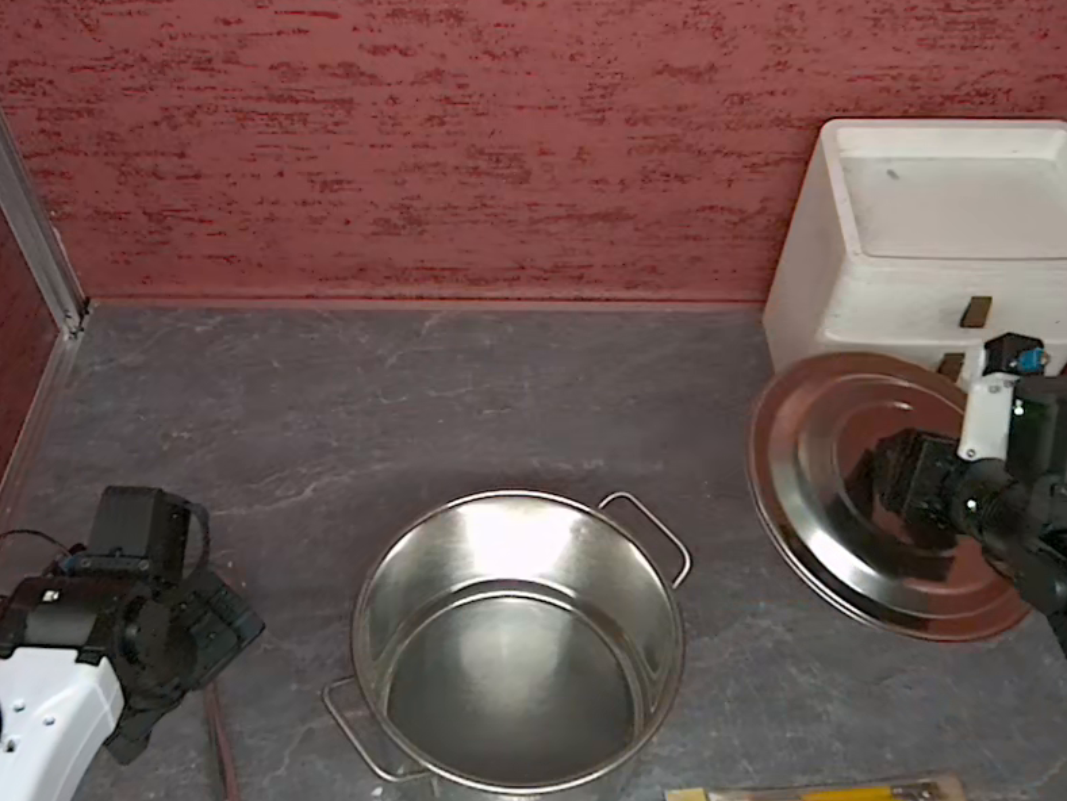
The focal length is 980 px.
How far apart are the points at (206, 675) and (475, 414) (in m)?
0.484
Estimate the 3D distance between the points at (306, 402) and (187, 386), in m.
0.146
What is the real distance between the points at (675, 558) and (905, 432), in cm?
21.2
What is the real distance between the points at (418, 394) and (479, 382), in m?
0.073
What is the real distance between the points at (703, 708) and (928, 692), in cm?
21.5
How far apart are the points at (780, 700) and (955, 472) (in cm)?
32.3
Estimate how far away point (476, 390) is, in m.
1.155
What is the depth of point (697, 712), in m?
0.906
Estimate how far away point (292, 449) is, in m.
1.095
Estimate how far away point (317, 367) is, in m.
1.175
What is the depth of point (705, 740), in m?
0.894
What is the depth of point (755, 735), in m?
0.897
